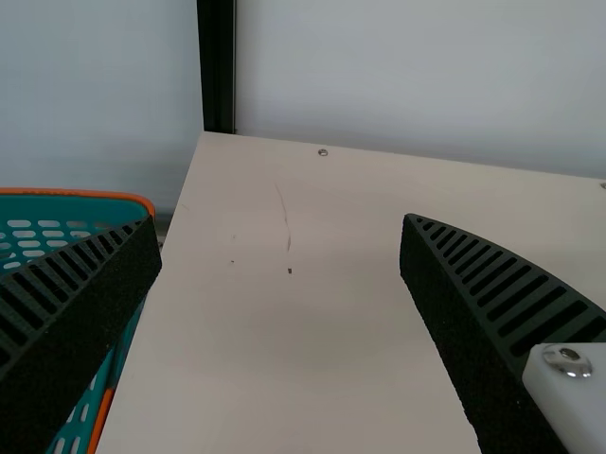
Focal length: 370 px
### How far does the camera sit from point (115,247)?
10.6 cm

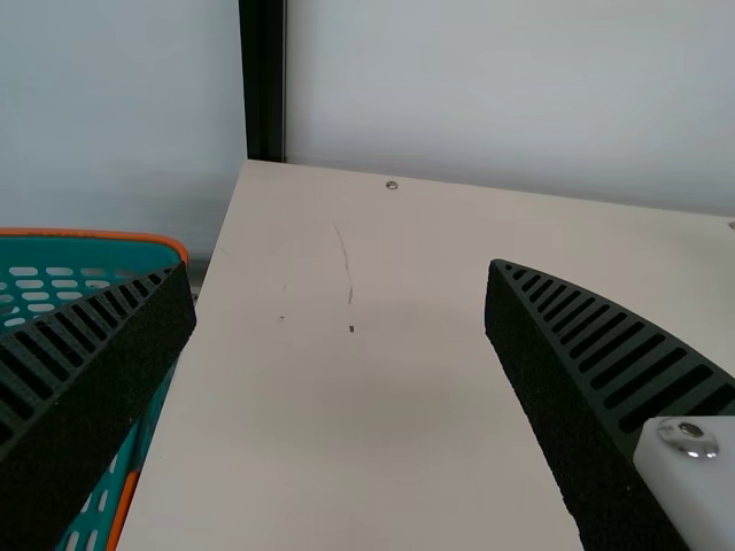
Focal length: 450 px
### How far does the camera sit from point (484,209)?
51.1 cm

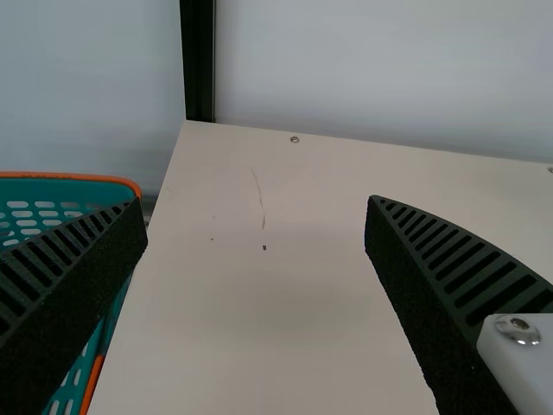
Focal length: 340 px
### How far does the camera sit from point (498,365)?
6.1 cm

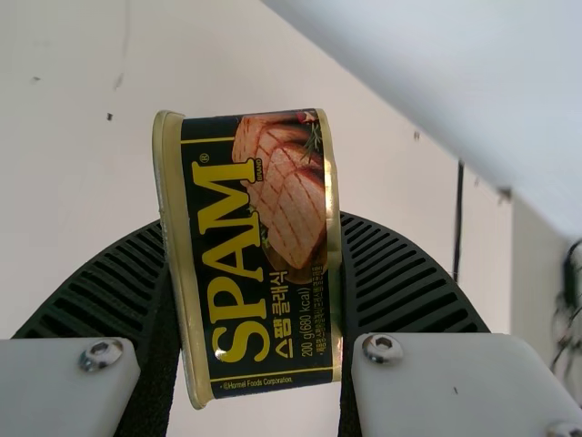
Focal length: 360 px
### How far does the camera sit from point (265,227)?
9.5 cm

